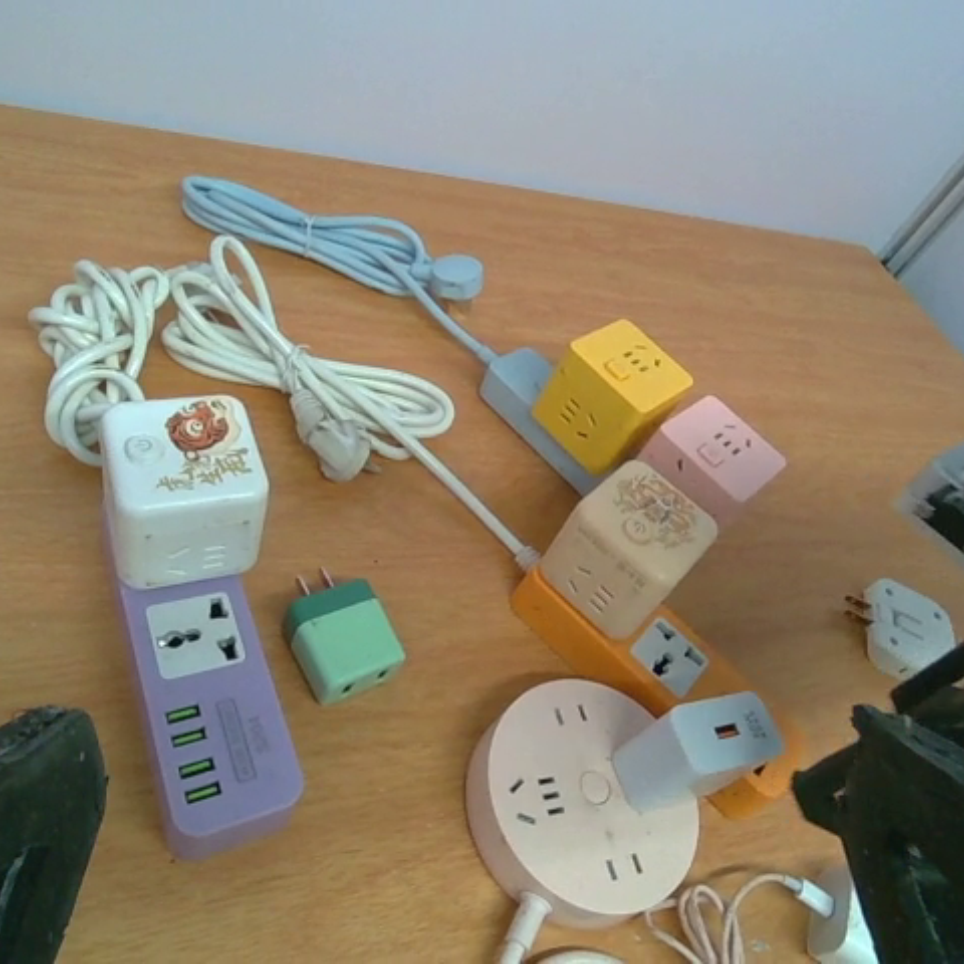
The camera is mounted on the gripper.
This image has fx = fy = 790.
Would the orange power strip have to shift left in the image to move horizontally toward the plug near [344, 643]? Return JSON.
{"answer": "yes"}
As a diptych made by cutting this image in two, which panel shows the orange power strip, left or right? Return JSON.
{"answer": "right"}
